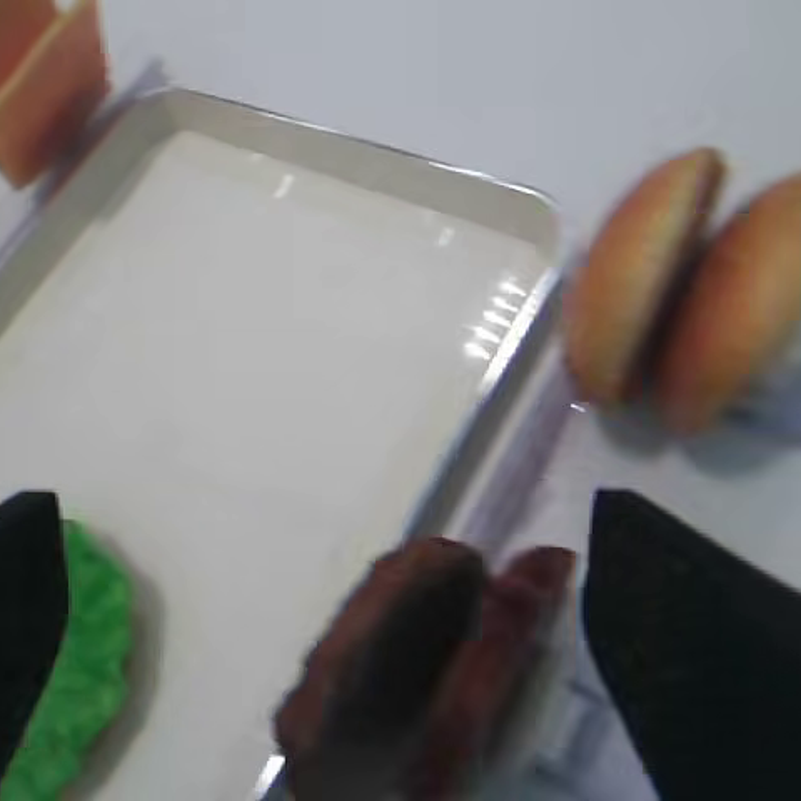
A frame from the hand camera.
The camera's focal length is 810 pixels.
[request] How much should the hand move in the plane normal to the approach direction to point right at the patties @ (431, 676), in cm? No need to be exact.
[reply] It's 3 centimetres to the right and 9 centimetres down.
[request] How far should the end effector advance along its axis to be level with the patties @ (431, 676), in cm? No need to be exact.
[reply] 7 centimetres.
